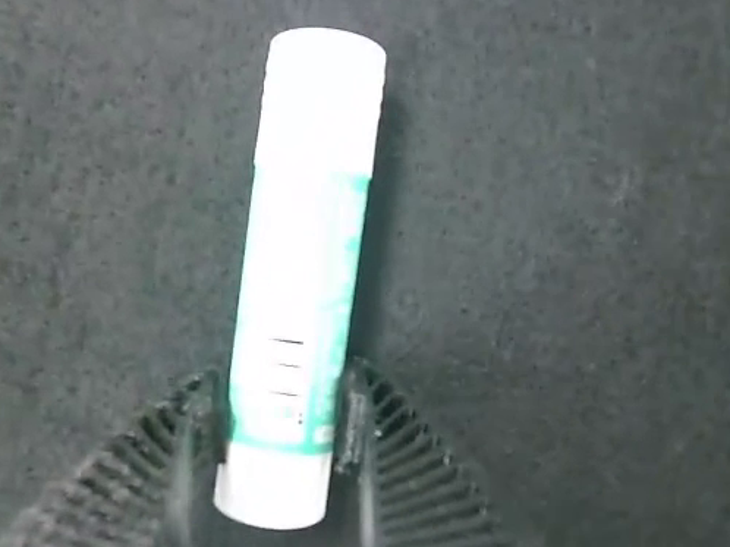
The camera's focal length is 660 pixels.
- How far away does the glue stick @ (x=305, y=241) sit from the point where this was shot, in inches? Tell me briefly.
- The distance from the camera to the glue stick @ (x=305, y=241) is 5.3 inches.
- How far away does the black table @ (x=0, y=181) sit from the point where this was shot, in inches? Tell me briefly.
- The distance from the camera to the black table @ (x=0, y=181) is 6.5 inches.
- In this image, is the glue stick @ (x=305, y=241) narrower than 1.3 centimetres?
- nope
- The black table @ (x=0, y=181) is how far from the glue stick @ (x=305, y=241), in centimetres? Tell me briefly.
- The glue stick @ (x=305, y=241) and the black table @ (x=0, y=181) sit about 8.3 centimetres from each other.
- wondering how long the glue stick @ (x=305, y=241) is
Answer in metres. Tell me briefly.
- The object referred to as the glue stick @ (x=305, y=241) is roughly 0.099 metres long.
